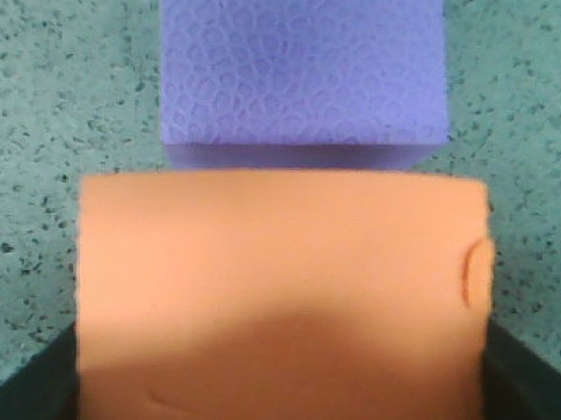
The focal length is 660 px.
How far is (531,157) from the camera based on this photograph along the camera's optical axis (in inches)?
7.92

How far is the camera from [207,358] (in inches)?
3.69

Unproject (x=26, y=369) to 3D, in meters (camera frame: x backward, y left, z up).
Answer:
(-0.094, 0.036, -0.022)

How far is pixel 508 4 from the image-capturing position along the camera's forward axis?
0.206m

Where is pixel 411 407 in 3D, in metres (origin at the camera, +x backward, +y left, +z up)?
(-0.096, -0.019, -0.028)

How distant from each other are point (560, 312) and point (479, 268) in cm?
11.3

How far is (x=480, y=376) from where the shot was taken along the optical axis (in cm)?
9.8

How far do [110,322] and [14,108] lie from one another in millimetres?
120

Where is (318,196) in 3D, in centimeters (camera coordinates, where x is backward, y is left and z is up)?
(-9.7, -0.6, 0.2)

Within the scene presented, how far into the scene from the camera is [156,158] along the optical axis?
0.193m

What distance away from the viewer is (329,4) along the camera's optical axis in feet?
0.460

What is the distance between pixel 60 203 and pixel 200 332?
4.36 inches

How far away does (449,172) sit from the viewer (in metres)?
0.199

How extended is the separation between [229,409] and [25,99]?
0.440ft

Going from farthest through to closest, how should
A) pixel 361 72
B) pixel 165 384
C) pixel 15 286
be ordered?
pixel 15 286 → pixel 361 72 → pixel 165 384

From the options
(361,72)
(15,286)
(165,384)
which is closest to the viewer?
(165,384)

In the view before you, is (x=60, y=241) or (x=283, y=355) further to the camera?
(x=60, y=241)

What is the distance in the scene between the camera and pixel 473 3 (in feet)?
0.675

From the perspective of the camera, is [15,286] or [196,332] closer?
[196,332]

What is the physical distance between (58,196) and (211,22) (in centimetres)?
8.0

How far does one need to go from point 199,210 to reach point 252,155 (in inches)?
1.93

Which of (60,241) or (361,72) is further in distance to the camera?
(60,241)

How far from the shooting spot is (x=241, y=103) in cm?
13.7
